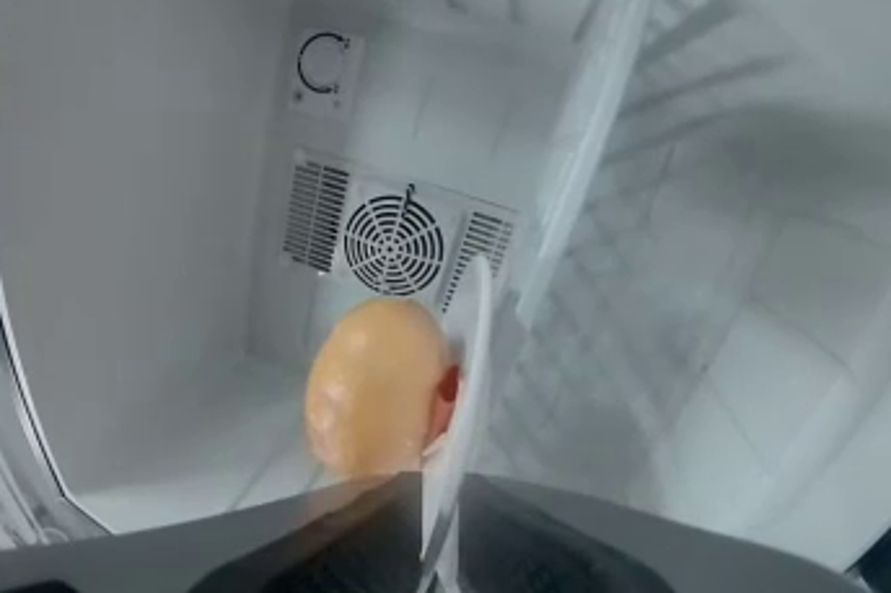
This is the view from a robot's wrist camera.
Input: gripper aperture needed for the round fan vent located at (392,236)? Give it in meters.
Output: 0.081 m.
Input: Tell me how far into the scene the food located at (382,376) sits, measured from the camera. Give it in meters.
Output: 0.157 m.
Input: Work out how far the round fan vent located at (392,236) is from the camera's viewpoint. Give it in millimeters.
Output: 307 mm.
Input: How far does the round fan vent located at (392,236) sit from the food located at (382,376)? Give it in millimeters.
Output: 168 mm.
